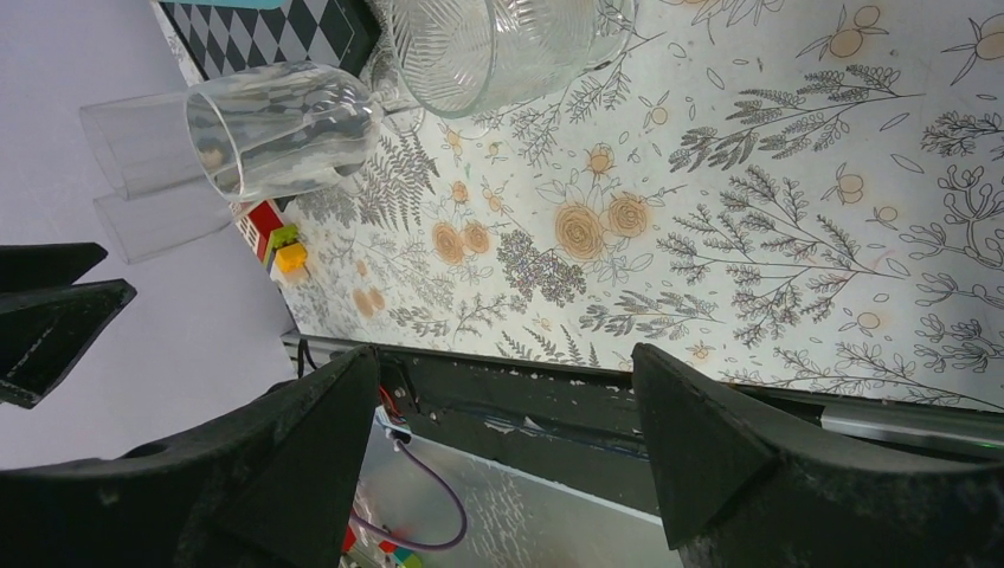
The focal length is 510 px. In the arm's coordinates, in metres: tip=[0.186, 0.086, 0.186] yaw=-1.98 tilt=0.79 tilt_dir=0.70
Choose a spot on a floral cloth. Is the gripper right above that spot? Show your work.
Floral cloth: pixel (729, 206)
Where the gripper would land: (743, 185)
Gap right in the image ≈ -0.004 m
Gap up in the image ≈ -0.013 m
Image right, in the arm's axes = (cos(yaw), sin(yaw)) = (cos(-1.98), sin(-1.98)) = (-0.398, -0.917)
Image up, in the arm's axes = (-sin(yaw), cos(yaw)) = (0.917, -0.398)
Move = gap right × image right + gap up × image up = -0.004 × (-0.398, -0.917) + (-0.013) × (0.917, -0.398) = (-0.010, 0.009) m
New position = tip + move = (0.186, 0.086) + (-0.010, 0.009) = (0.176, 0.095) m
Distance to move = √((-0.010)² + 0.009²) = 0.013 m
Lined up (within 0.02 m)? 0.013 < 0.02, so yes
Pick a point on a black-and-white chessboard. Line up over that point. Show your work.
Black-and-white chessboard: pixel (319, 30)
Where the gripper would land: (743, 185)
Gap right in the image ≈ -0.353 m
Gap up in the image ≈ 0.058 m
Image right, in the arm's axes = (cos(yaw), sin(yaw)) = (cos(-1.98), sin(-1.98)) = (-0.398, -0.917)
Image up, in the arm's axes = (-sin(yaw), cos(yaw)) = (0.917, -0.398)
Move = gap right × image right + gap up × image up = -0.353 × (-0.398, -0.917) + 0.058 × (0.917, -0.398) = (0.194, 0.301) m
New position = tip + move = (0.186, 0.086) + (0.194, 0.301) = (0.380, 0.387) m
Distance to move = √(0.194² + 0.301²) = 0.358 m
Lined up before the move (within 0.02 m)? 0.358 ≥ 0.02, so no
